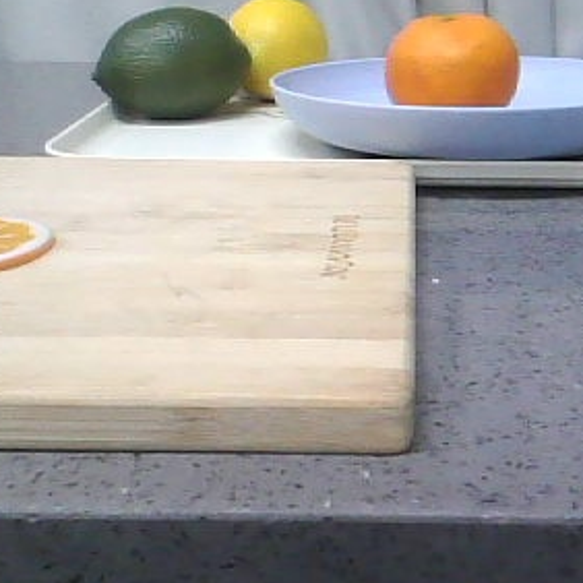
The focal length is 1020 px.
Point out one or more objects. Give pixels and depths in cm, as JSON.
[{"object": "green lime", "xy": [176, 63], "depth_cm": 58.5}]
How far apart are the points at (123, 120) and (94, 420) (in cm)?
38.9
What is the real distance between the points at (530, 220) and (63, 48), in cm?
52.1
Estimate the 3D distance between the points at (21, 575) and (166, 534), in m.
0.039
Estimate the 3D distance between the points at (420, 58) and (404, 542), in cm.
34.9
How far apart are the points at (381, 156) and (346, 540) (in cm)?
27.3
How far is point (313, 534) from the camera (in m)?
0.245
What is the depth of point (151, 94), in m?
0.587
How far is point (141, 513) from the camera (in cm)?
24.4
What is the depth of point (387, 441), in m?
0.264
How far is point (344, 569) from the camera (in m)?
0.248
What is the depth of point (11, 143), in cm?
86.9
